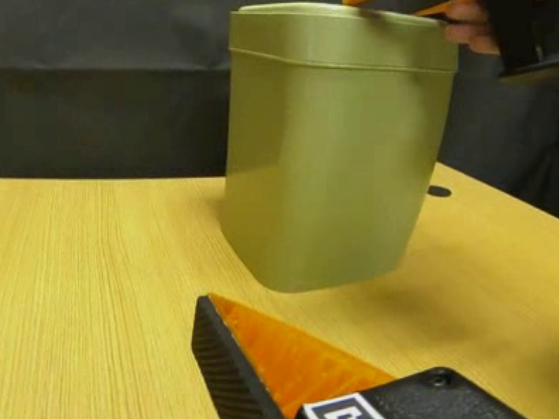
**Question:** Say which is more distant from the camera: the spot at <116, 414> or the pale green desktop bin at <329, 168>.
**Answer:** The pale green desktop bin at <329, 168>

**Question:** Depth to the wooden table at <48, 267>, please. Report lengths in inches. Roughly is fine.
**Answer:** 15 in

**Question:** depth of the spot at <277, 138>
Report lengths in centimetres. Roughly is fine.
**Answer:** 38 cm

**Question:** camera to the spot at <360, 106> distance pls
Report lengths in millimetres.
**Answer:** 344 mm

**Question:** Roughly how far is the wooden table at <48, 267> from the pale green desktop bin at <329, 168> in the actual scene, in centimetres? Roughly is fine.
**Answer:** 27 cm

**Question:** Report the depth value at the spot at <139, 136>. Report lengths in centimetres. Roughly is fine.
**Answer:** 65 cm

